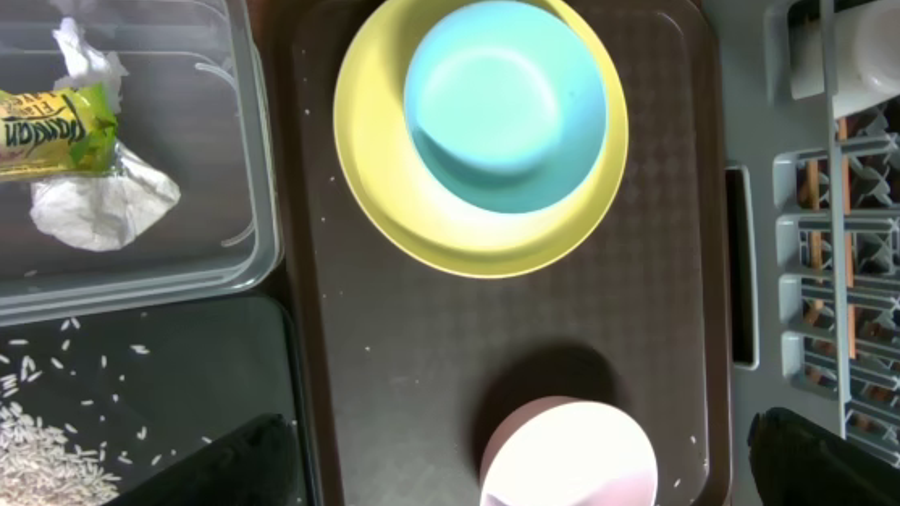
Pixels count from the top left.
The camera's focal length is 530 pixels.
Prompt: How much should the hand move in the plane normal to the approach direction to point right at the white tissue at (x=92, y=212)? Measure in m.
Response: Left: 0.206 m, down: 0.021 m.

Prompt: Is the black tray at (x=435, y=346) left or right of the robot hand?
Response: Left.

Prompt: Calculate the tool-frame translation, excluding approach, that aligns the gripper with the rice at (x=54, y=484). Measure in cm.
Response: Left: 25.1 cm, down: 16.4 cm.

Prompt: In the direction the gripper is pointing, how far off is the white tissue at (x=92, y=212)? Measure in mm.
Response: 163 mm.

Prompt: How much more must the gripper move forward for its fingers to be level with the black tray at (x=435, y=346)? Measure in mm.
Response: 209 mm.

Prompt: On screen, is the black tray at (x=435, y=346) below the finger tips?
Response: No.

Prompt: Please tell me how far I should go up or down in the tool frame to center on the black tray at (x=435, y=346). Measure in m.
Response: Down: 0.133 m.

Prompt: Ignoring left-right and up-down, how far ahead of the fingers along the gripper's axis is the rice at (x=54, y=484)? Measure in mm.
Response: 126 mm.

